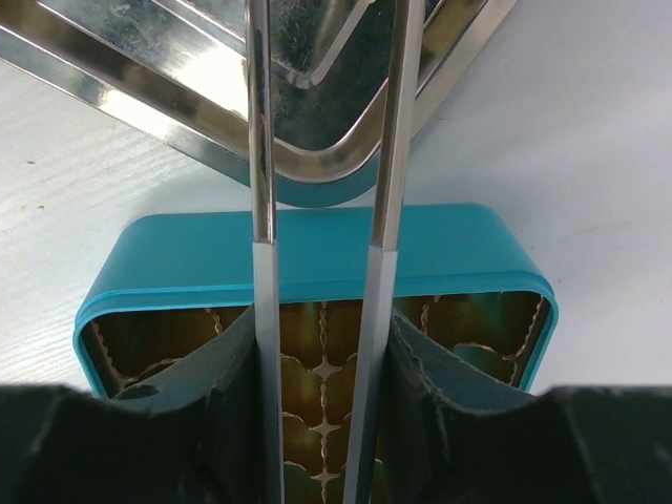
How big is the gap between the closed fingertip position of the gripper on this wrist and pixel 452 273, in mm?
50

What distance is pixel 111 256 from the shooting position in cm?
18.0

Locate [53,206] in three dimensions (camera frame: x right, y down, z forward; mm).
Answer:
(-121, -20, 191)

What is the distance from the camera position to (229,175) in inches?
7.08

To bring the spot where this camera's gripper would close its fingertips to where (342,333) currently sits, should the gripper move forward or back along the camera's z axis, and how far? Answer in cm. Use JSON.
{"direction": "forward", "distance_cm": 4.1}

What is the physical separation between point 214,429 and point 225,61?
0.14 meters

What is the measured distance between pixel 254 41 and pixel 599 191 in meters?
0.18

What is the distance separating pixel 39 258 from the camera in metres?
0.20

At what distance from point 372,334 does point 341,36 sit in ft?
0.37

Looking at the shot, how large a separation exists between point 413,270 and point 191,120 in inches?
3.94

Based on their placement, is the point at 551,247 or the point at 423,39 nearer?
the point at 423,39

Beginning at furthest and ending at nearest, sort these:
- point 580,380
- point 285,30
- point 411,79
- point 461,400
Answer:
point 580,380, point 285,30, point 411,79, point 461,400

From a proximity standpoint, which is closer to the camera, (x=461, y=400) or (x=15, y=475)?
(x=15, y=475)

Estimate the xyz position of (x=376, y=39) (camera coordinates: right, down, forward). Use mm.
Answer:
(15, -77, 165)

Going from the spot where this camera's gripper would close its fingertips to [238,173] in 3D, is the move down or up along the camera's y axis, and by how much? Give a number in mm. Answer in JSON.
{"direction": "up", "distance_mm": 48}

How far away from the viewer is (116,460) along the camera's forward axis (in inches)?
1.74

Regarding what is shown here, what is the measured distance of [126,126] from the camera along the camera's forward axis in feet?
0.57

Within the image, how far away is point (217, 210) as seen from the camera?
0.20 metres

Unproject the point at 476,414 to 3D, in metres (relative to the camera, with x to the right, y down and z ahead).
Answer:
(0.014, 0.016, 0.046)

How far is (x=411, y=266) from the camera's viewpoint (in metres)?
0.17

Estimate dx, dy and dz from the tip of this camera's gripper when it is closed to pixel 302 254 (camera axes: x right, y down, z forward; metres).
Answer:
(-0.008, -0.016, 0.025)

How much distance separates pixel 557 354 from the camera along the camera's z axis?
0.914ft

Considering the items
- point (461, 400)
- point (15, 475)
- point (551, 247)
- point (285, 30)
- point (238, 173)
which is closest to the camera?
point (15, 475)

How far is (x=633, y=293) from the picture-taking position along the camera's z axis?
0.833ft

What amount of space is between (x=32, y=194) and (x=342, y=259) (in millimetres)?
134

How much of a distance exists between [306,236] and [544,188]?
113 mm
